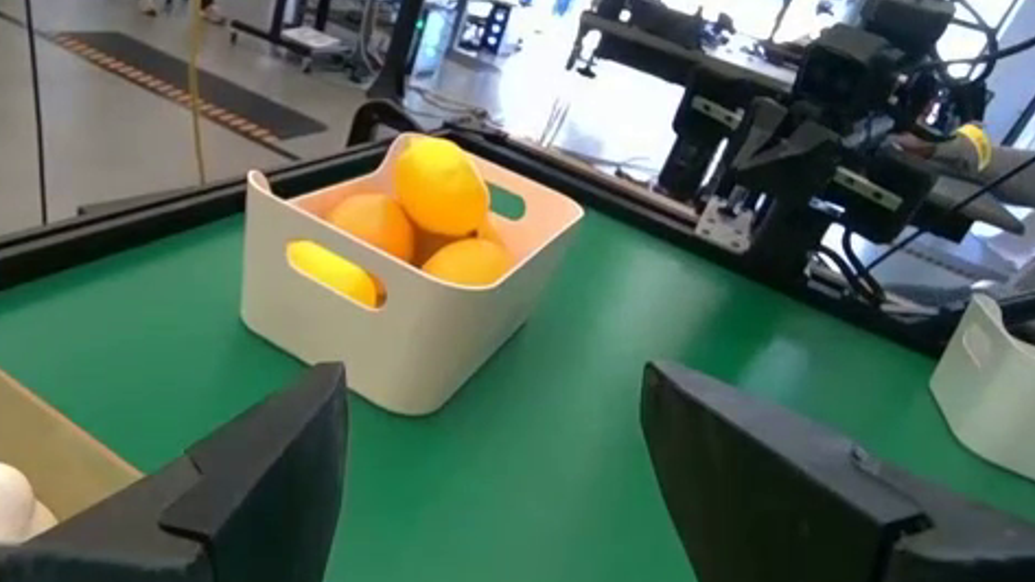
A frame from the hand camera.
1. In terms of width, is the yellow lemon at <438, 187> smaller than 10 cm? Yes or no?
yes
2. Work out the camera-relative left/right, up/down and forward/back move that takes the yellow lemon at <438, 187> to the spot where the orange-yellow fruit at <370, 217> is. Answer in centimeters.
3.9 cm to the left, then 1.8 cm down, then 0.3 cm back
